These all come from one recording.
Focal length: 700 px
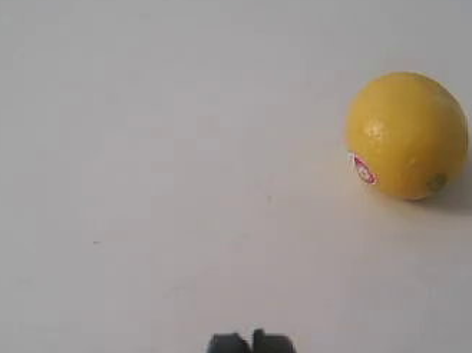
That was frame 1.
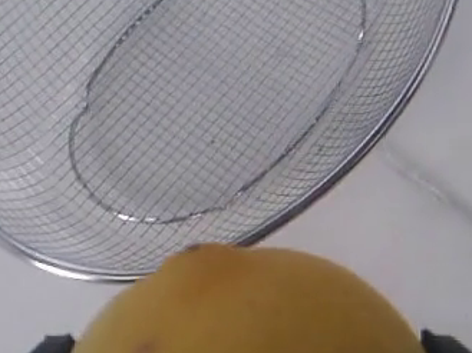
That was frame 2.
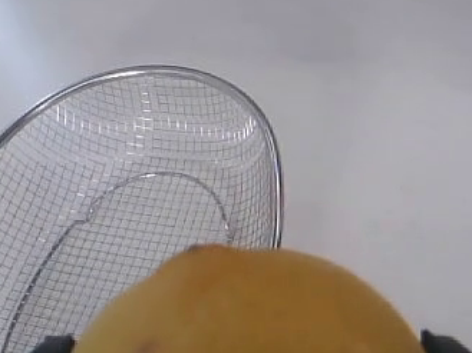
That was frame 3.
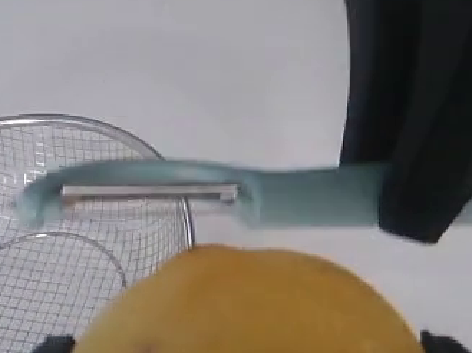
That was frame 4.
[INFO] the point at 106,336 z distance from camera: 9.5 cm
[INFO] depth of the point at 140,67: 57.5 cm
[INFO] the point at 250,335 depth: 8.8 cm
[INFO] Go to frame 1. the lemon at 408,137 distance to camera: 30.8 cm
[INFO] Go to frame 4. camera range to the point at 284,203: 17.2 cm
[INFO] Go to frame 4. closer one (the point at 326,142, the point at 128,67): the point at 326,142
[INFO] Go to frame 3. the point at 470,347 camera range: 37.3 cm
